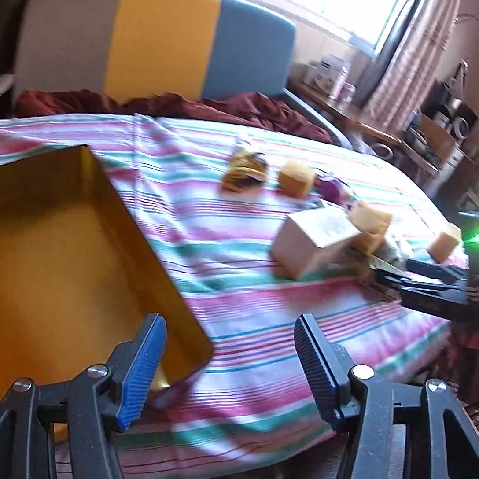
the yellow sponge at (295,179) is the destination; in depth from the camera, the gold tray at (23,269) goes farther
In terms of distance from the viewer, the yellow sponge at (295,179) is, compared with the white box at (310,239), farther.
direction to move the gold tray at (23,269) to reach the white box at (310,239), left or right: right
